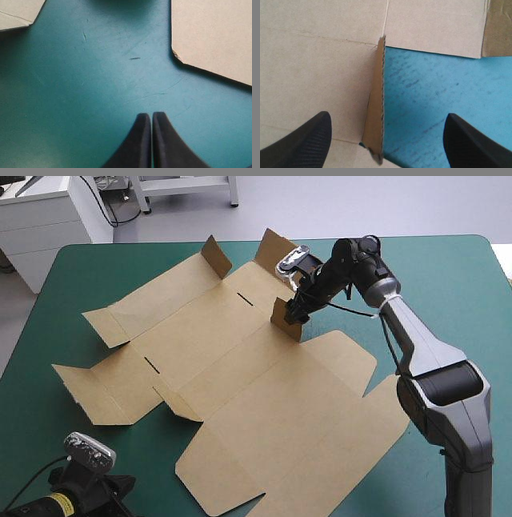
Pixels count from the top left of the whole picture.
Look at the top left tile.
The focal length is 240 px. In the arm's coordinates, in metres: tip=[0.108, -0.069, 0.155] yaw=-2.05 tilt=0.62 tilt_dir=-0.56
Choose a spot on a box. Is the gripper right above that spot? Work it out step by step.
Box: pixel (238, 27)
Spot straight below the gripper: (145, 130)
Gap right in the picture ≈ 0.092 m
Gap up in the picture ≈ 0.095 m
Picture right, in the arm's axes = (cos(yaw), sin(yaw)) = (cos(-2.05), sin(-2.05)) = (-0.461, -0.887)
Picture up, in the arm's axes = (-sin(yaw), cos(yaw)) = (0.887, -0.461)
Move = gap right · picture right + gap up · picture up = 0.092 · (-0.461, -0.887) + 0.095 · (0.887, -0.461) = (0.042, -0.125) m
Target = tip + move = (0.108, -0.069) + (0.042, -0.125) = (0.150, -0.194) m
Length of the move = √(0.042² + (-0.125)²) = 0.132 m
Lined up (within 0.02 m)? 0.132 ≥ 0.02, so no
